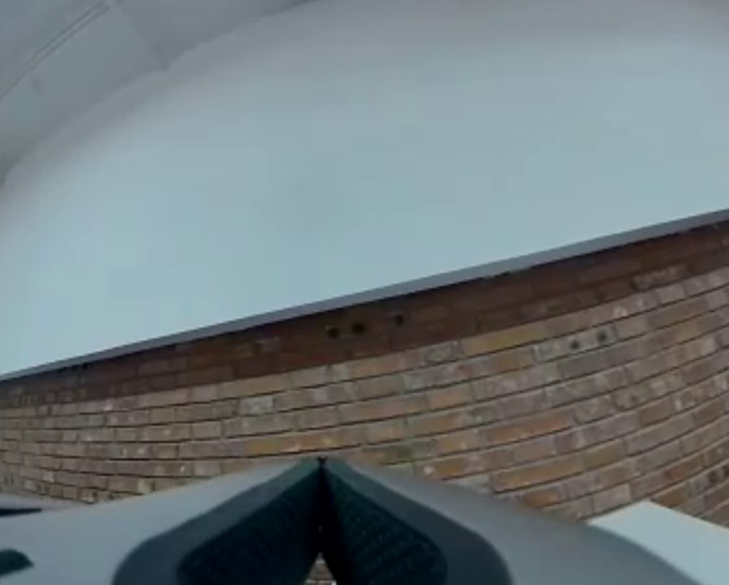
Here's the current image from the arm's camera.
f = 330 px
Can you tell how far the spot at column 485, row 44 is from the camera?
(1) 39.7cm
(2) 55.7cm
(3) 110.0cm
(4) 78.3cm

(3) 110.0cm

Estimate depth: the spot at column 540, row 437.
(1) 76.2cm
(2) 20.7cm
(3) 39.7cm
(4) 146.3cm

(1) 76.2cm

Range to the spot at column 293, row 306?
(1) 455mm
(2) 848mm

(2) 848mm

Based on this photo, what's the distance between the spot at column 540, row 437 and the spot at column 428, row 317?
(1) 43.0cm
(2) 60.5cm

(1) 43.0cm

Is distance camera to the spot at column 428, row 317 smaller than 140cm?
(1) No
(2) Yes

(2) Yes

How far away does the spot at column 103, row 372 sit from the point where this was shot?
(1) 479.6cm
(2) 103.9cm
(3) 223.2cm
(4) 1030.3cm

(2) 103.9cm

